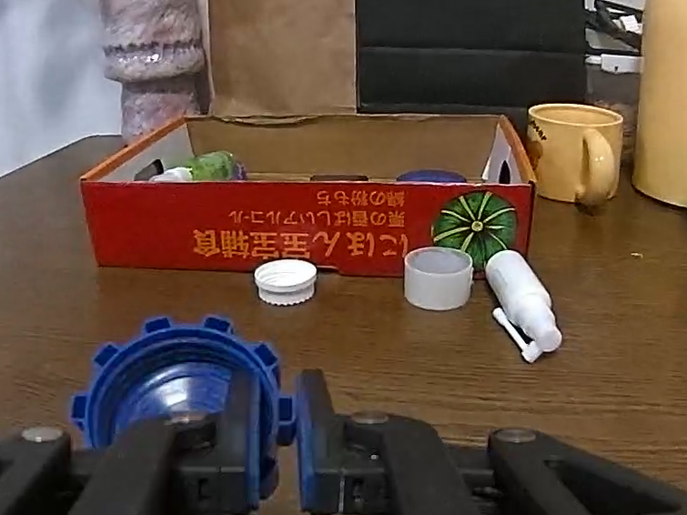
Q: If only the right half of the picture were kept, would the yellow mug be cropped out?
A: no
Q: If you cropped rows off the bottom of the photo one at a time, which of the mottled pink vase or the yellow mug would disappear first?
A: the yellow mug
Q: Once the image is turned upside down by a half-turn rotation, is the mottled pink vase on the right or left of the yellow mug?
A: right
Q: If the small white spray bottle at (525, 303) is nudged a bit to the right in the camera view, does the horizontal gap between it and the blue toothed lid shrink?
A: no
Q: For the longest reach from an image edge to the blue toothed lid, should the arm enter from the right or left edge?
A: right
